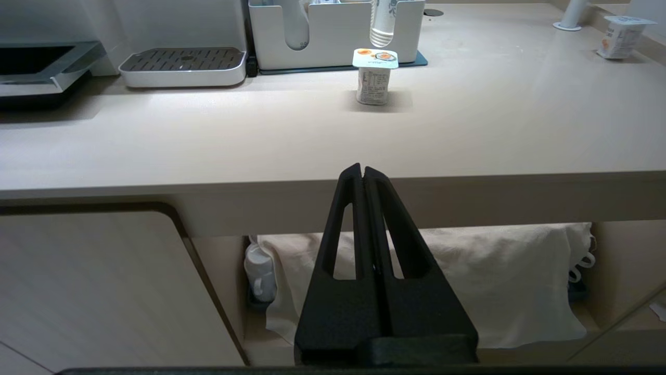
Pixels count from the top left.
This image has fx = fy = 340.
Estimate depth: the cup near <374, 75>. 46.6 cm
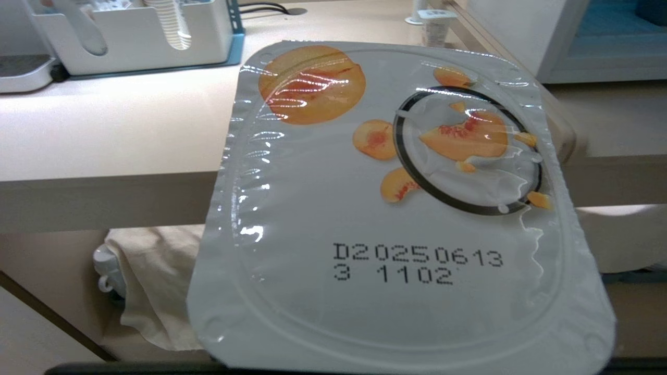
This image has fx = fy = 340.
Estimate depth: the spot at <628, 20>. 56.2 cm
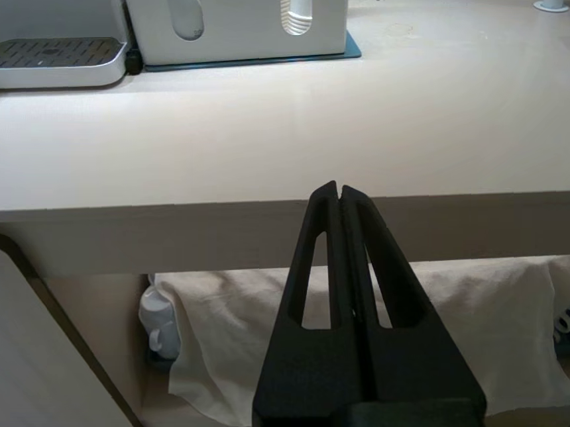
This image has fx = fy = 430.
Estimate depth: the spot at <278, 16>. 55.5 cm
